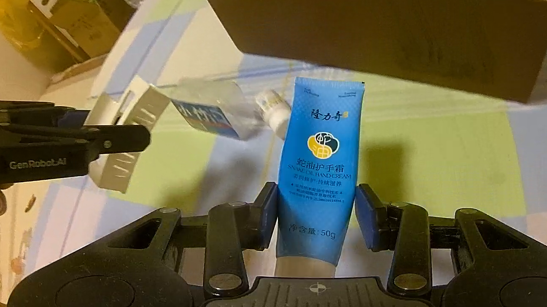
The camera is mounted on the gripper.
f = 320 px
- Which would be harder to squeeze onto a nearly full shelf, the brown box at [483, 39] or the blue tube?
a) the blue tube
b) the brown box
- b
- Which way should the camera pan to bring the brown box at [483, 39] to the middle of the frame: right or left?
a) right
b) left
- a
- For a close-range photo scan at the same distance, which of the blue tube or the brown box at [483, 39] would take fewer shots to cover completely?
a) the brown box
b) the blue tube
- b
